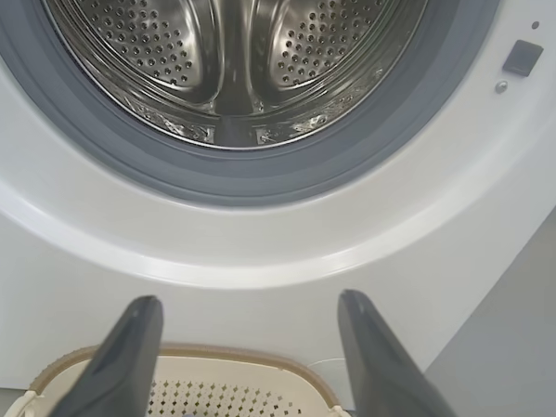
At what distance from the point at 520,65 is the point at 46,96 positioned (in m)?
0.330

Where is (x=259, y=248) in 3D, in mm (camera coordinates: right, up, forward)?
(-17, -35, 409)

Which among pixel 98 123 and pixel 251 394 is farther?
pixel 251 394

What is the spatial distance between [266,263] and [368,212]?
0.331 ft

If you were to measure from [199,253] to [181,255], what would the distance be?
0.016 m

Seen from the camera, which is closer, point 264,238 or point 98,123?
point 98,123

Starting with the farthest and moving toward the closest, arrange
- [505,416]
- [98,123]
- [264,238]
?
[505,416] → [264,238] → [98,123]

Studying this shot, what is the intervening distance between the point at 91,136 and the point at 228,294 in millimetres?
182

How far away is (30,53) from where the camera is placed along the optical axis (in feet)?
0.952

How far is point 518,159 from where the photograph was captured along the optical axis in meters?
0.362

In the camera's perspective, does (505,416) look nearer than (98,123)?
No

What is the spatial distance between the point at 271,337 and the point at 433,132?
249 mm

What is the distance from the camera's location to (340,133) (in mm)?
372

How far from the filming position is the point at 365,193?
0.388 m

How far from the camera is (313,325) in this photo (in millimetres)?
456

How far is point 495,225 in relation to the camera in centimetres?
40.0

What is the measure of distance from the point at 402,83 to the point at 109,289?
293mm

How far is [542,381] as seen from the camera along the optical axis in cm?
73.4

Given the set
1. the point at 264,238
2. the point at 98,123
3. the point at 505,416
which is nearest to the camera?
the point at 98,123

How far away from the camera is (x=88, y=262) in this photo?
0.373 meters

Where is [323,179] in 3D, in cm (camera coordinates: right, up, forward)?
(3.6, 2.3, 37.4)

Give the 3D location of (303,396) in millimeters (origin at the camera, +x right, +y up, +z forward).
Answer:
(26, -190, 463)

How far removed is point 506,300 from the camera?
34.72 inches
